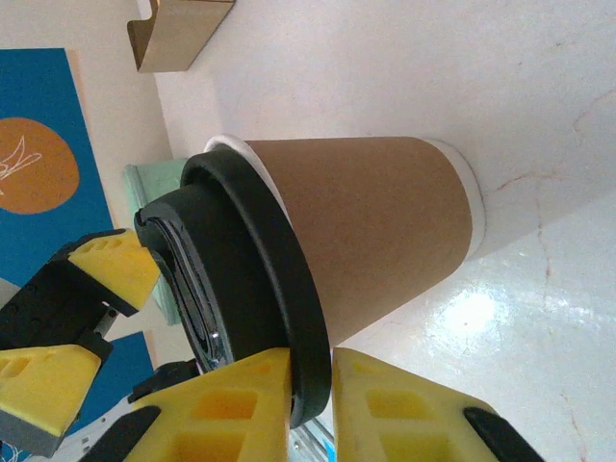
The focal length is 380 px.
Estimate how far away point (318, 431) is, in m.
0.366
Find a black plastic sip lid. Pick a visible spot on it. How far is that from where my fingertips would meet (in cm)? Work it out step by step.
Where the fingertips would meet: pixel (311, 366), depth ≈ 9.4 cm
Black plastic sip lid: pixel (218, 236), depth ≈ 9.1 cm
Forward = object depth - fingertip depth = 9.1 - 9.4 = -0.3 cm
Right of the fingertips ≈ -2.2 cm
Down from the fingertips ≈ -3.2 cm
Total distance = √(forward² + right² + down²) = √((-0.3)² + (-2.2)² + (-3.2)²) = 3.9 cm
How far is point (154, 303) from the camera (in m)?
0.769
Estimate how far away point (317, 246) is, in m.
0.094
